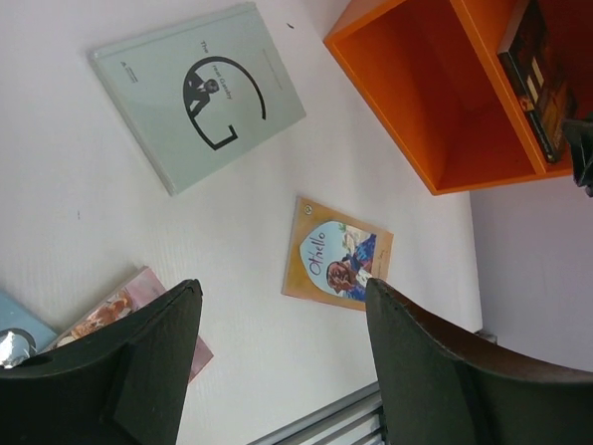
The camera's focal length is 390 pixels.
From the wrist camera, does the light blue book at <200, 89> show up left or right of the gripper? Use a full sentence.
In this image, the light blue book at <200, 89> sits on the gripper's left.

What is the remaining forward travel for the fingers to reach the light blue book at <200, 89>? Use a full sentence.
Looking down the gripper's axis, the fingertips are behind the light blue book at <200, 89> by 30.8 cm.

